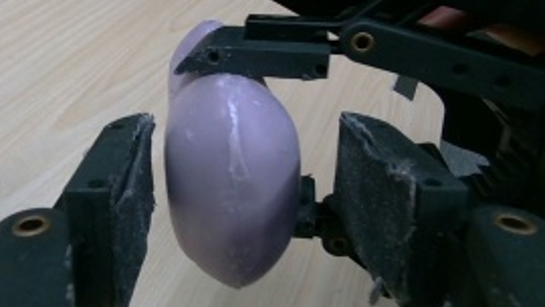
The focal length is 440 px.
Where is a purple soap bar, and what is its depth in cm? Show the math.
Pixel: (231, 136)
Endpoints: (232, 75), (232, 285)
Apparent span = 285 - 75 = 210 px
Physical span ≈ 5.1 cm
Distance = focal length × physical span / apparent span = 440 × 5.1 / 210 = 10.7 cm
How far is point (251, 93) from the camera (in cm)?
10.4
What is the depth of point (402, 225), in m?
0.075
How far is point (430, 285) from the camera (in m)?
0.074
